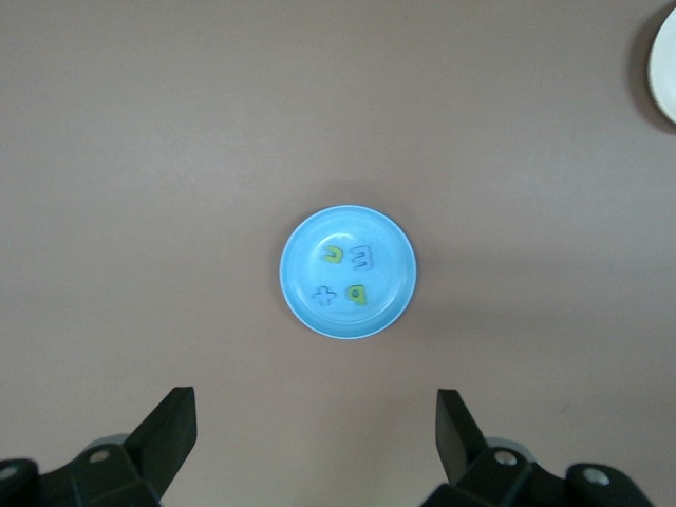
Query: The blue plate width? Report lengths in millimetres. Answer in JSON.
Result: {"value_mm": 202}
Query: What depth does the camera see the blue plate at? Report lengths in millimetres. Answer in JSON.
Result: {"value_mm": 627}
